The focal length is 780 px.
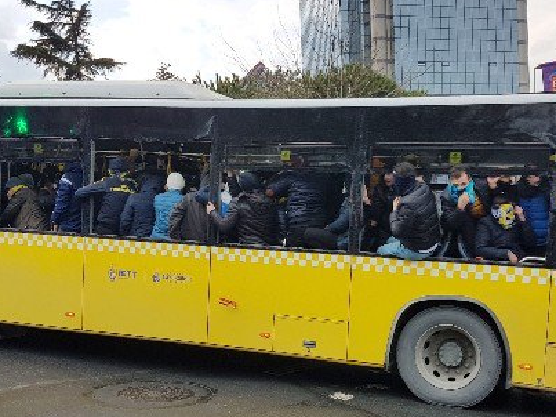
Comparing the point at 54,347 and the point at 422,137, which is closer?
the point at 422,137

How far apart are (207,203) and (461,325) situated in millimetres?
2953

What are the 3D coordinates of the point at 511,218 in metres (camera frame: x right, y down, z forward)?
(2.14, 0.10, 7.06)

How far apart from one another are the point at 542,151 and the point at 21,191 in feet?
19.8

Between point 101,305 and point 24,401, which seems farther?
point 101,305

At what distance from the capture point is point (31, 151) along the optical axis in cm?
946

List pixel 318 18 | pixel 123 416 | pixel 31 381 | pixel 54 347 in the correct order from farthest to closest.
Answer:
1. pixel 318 18
2. pixel 54 347
3. pixel 31 381
4. pixel 123 416

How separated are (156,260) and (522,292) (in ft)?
12.9

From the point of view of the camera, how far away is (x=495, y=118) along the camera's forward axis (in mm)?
7128

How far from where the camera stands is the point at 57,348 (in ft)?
32.7

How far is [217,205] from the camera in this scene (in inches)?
328

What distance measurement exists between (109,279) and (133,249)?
0.46 m

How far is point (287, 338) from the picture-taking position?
804 centimetres

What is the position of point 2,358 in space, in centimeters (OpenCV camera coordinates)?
(-319, 173, 928)

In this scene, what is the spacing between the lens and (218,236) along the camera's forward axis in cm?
839

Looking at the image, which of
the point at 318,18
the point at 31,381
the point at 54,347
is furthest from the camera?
the point at 318,18

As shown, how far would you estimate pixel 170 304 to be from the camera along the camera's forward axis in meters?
8.61

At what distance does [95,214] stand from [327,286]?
295 centimetres

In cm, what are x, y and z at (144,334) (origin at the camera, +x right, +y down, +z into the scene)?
(-148, 140, 878)

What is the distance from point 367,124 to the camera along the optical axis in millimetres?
7661

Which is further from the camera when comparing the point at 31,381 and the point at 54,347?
the point at 54,347

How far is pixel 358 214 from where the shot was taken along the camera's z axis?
25.2ft

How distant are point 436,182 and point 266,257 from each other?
194cm
